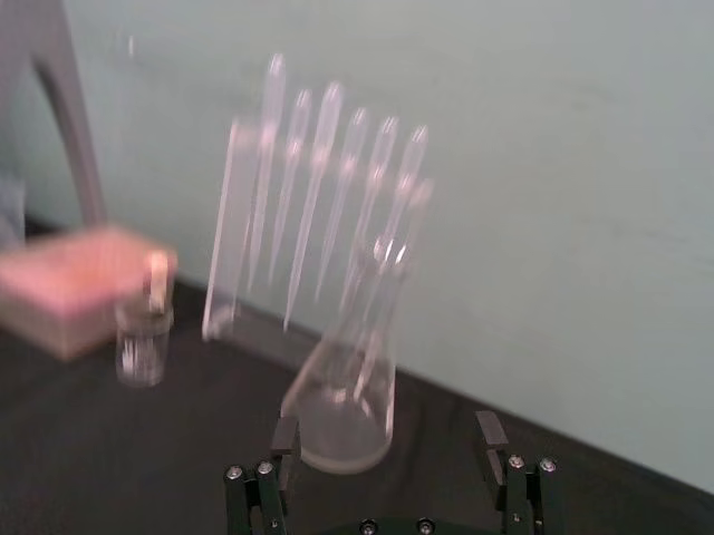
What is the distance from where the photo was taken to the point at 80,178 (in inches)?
15.76

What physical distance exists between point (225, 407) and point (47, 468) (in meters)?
0.112

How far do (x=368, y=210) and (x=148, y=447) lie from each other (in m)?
0.226

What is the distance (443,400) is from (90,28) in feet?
2.629

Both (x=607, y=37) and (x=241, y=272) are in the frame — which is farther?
(x=607, y=37)

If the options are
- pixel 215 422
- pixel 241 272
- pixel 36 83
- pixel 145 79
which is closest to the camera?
pixel 215 422

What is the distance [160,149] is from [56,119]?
40.3 cm

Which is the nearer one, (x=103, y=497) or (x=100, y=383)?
(x=103, y=497)

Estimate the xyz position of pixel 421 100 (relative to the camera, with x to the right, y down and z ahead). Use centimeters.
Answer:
(8.1, -23.6, 59.5)

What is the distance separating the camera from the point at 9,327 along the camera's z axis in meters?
0.344

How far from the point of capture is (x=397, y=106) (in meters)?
0.608

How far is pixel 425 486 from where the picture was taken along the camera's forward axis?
0.310m

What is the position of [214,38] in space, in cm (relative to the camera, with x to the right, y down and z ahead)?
(-22.1, -35.7, 65.7)

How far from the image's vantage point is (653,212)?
1.801 feet

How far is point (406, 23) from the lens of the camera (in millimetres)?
572

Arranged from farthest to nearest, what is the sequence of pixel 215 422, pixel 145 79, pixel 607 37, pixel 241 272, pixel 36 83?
pixel 36 83
pixel 145 79
pixel 607 37
pixel 241 272
pixel 215 422

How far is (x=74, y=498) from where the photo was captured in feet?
0.789

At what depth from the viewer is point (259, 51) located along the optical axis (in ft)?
2.110

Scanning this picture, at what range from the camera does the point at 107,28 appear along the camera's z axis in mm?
708

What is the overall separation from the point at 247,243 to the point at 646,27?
50.8cm

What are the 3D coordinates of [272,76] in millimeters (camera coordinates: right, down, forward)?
(-65, -146, 322)

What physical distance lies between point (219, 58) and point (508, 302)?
57.0 cm

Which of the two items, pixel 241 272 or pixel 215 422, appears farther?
pixel 241 272
